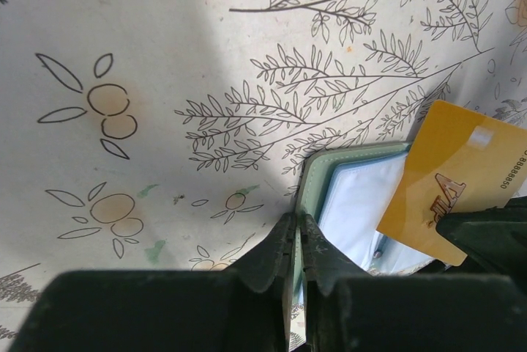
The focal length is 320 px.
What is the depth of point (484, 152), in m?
0.15
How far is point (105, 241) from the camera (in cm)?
10.6
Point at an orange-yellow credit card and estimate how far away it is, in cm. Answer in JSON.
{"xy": [474, 155], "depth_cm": 15.3}
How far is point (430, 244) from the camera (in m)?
0.18
